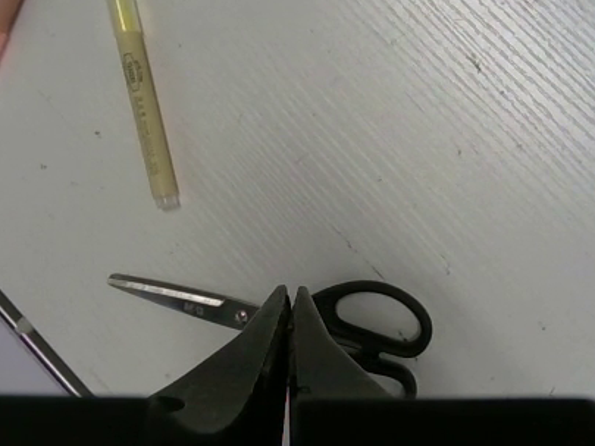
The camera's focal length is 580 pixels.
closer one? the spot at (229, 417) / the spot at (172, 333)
The spot at (229, 417)
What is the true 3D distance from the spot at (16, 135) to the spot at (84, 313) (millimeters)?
95 mm
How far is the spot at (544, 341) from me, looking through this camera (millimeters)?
243 mm
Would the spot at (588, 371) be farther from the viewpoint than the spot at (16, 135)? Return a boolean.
False
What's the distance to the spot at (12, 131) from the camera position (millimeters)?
292 mm
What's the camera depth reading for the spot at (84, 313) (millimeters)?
295 mm
